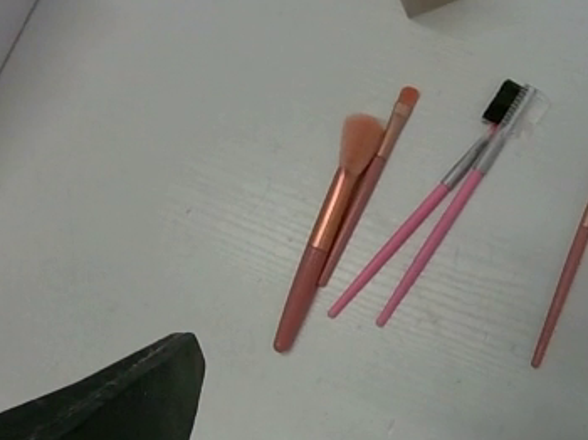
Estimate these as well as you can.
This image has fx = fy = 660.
Dragging the mouse pointer from the rose-gold brush at pixel (333, 215) to the thin stick at pixel (577, 259) in this image, which way would it move, left or right?
right
Suppose the thin stick at pixel (577, 259) gets nudged to the right in the picture; would it end up more centred?
no
